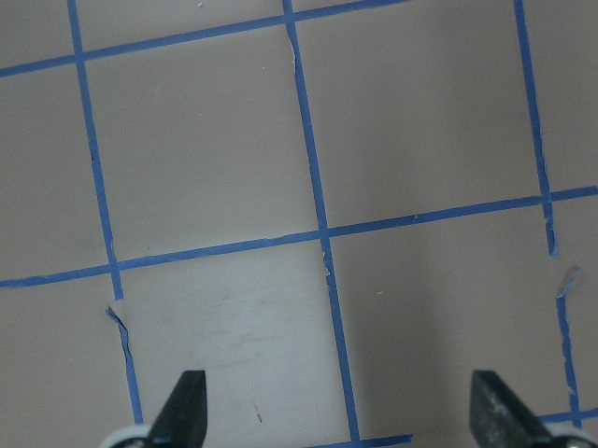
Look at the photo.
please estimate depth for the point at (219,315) approximately 485 millimeters
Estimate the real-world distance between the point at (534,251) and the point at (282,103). approximately 318 millimeters
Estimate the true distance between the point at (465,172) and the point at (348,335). approximately 220 millimeters
